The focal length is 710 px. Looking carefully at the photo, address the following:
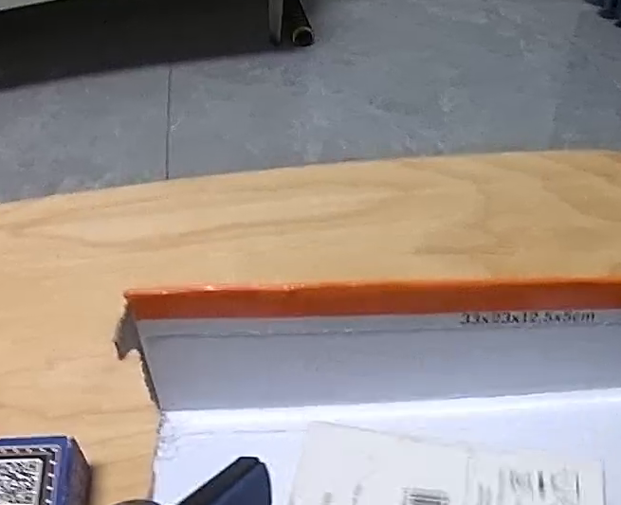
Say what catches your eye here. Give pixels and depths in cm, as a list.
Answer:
- orange-rimmed cardboard box (417, 292): 18.2 cm
- table (265, 239): 27.2 cm

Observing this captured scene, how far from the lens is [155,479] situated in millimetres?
194

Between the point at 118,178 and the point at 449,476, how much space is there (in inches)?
34.41

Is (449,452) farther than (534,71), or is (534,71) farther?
(534,71)

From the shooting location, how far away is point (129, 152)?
3.330 ft

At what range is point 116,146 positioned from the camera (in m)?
1.026

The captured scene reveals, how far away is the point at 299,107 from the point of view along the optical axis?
3.583ft

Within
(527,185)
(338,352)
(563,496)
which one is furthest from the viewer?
(527,185)

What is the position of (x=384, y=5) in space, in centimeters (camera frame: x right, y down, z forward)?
(13.8, -51.6, 140.7)

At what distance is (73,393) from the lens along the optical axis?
0.220 m

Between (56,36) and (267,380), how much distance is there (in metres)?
1.320

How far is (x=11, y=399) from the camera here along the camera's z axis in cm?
21.9

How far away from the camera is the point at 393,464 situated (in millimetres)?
165

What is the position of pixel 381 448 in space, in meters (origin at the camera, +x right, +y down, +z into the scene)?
(0.017, 0.048, 0.168)

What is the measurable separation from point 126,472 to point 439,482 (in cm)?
9.4

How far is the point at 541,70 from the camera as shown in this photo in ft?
3.951

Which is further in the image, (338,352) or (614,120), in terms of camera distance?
(614,120)

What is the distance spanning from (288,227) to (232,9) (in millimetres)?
1216
